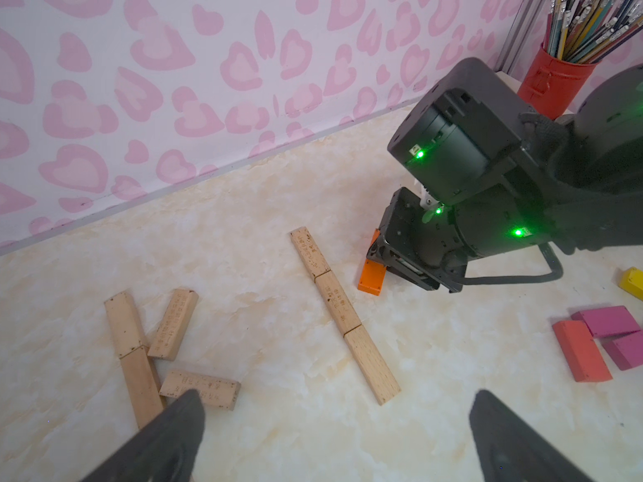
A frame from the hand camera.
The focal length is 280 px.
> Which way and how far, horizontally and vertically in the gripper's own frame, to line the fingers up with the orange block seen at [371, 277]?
right 4.1 centimetres; down 9.1 centimetres
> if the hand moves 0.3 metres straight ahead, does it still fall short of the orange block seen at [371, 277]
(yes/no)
no
